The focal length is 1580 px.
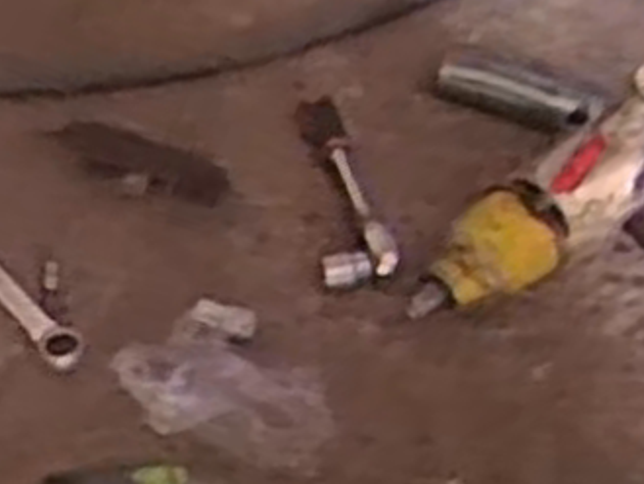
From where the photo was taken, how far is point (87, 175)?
1026mm

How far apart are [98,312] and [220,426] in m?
0.121

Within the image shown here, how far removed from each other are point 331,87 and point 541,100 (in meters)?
0.142

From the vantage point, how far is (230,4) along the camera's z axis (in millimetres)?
1157

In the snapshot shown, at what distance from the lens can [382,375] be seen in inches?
38.17

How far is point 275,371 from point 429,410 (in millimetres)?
94

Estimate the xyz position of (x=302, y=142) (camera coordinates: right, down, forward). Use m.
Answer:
(-0.014, -0.067, 1.076)

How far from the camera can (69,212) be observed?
1010 mm

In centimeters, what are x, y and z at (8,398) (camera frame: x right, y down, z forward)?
(-18.7, 9.4, 93.1)

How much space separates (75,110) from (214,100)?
99 millimetres

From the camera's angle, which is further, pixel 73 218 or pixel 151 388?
pixel 73 218

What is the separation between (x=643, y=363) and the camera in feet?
3.306

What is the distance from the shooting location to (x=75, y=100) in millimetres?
1071

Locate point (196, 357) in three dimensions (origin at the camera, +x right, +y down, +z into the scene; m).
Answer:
(-0.073, 0.068, 0.930)

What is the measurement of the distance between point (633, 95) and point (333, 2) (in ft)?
1.043

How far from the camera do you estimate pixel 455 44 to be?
1169 mm

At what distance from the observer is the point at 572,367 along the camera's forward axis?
3.262 feet

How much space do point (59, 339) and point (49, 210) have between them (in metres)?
0.106

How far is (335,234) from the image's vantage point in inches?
40.78
